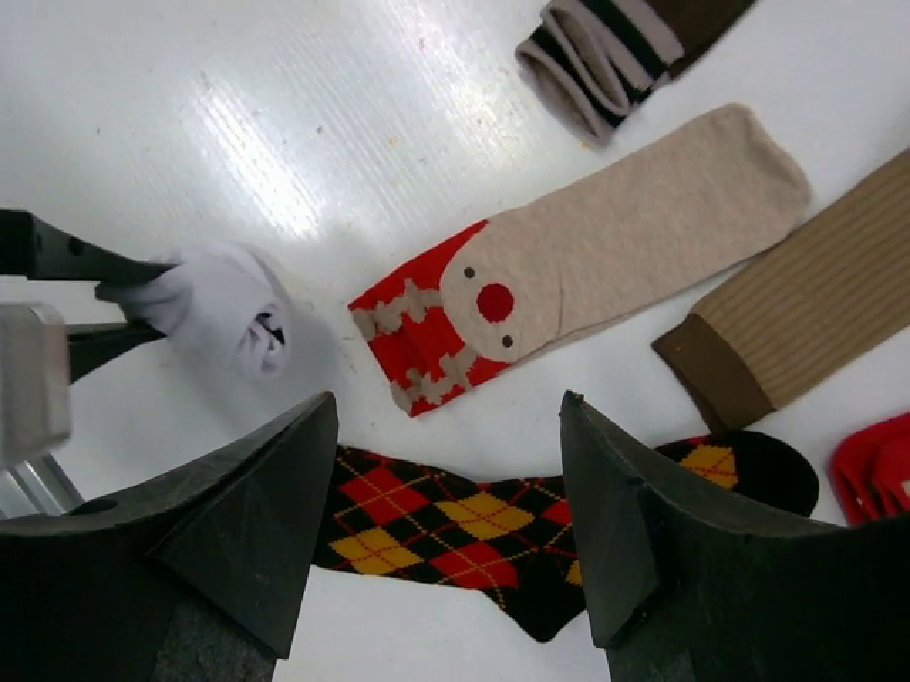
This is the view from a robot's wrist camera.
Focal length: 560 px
Question: Give the along-axis distance from the fingertip plane to the tan sock at x=545, y=273.
Answer: roughly 14.6 centimetres

Question: Moving forward 2.3 centimetres along where it's aimed, does the hand stay short of the black-orange argyle sock at x=400, y=519? True or false?
Answer: true

Question: Distance of the dark brown striped-cuff sock at x=826, y=297 from the gripper fingertips?
Answer: roughly 25.2 centimetres

Question: Do we move right or left to line up with the black-orange argyle sock at x=400, y=519?
Answer: left

Question: How far is the tan sock at x=545, y=273 laterally from where the fingertips are?
Answer: 4.8 centimetres to the right

